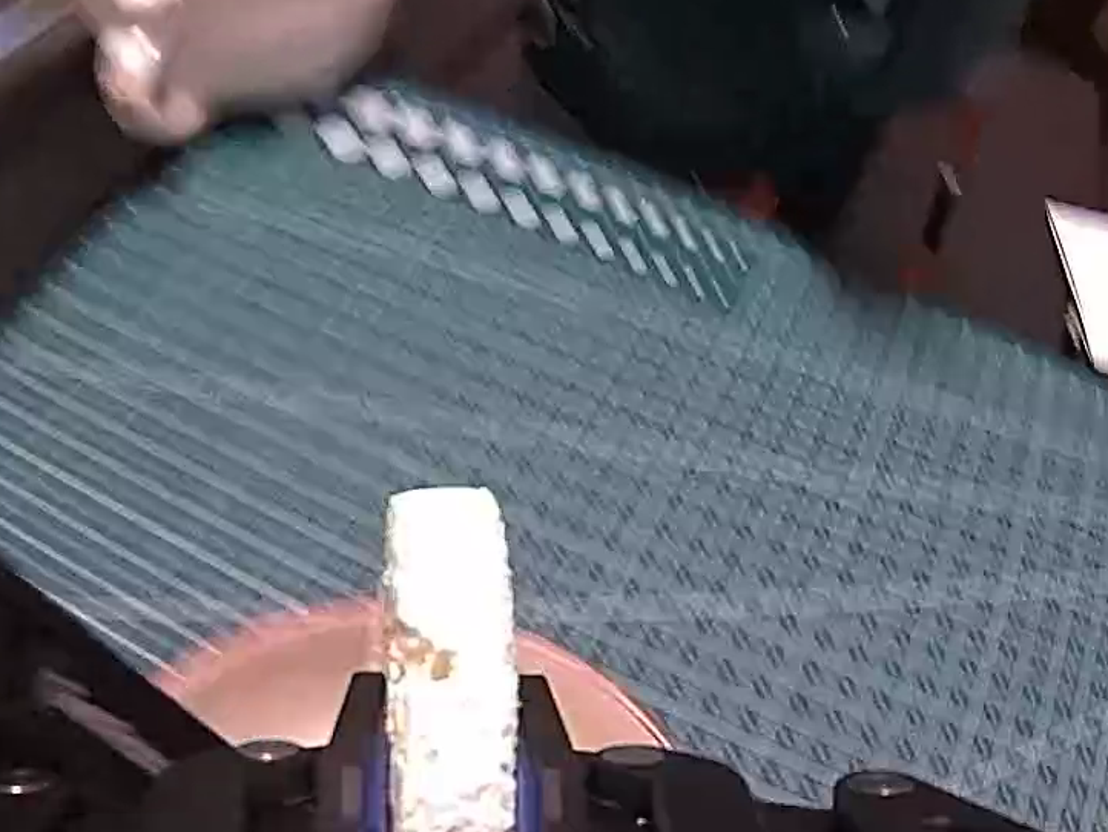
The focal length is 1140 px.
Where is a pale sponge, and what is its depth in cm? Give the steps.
Pixel: (442, 596)
Edge pixels: (389, 730), (514, 730)
Apparent size = 514 - 389 = 125 px
Real size ~ 1.2 cm
Distance = focal length * real size / apparent size = 1140 * 1.2 / 125 = 10.9 cm
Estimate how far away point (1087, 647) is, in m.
0.274
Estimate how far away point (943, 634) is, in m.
0.276
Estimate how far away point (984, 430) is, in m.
0.317
